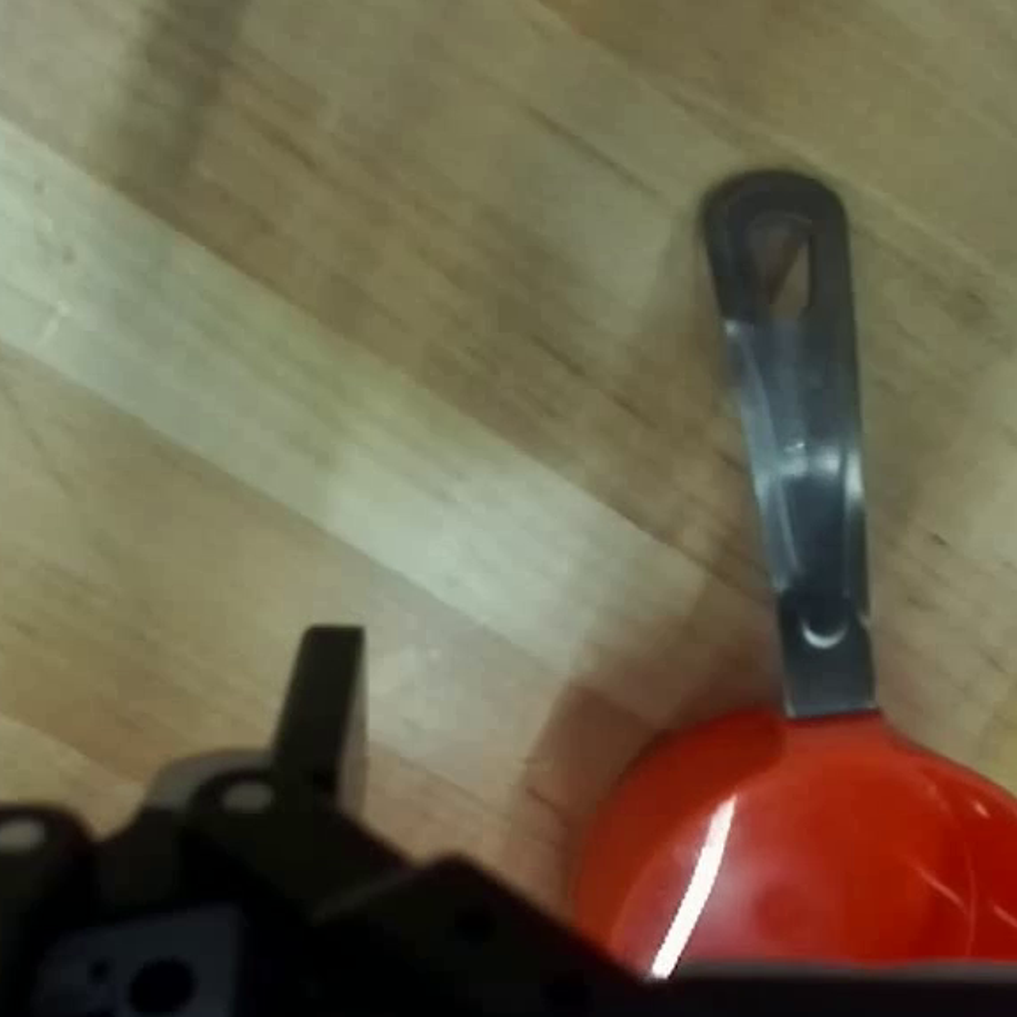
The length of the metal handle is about 7.7 cm.
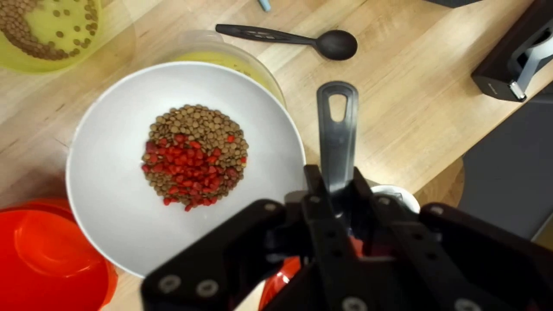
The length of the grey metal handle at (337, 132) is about 5.2 cm.
